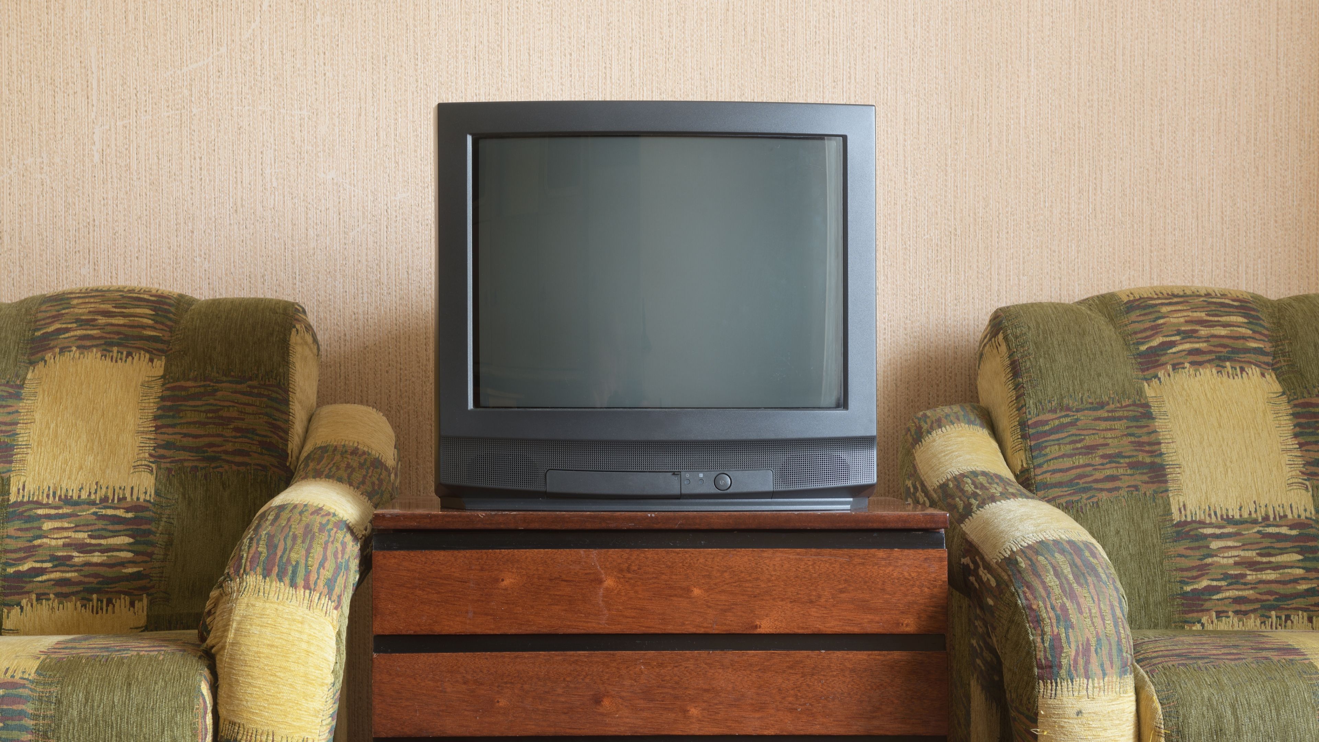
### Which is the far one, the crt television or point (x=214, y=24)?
point (x=214, y=24)

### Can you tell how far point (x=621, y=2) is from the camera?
7.1 feet

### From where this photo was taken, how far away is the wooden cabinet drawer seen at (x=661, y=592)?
5.1 feet

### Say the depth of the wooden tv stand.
5.1 feet

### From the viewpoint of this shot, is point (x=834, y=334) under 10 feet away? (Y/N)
Y

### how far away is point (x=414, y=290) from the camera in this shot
7.1 feet

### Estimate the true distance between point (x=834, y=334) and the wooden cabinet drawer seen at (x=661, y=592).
1.5 feet

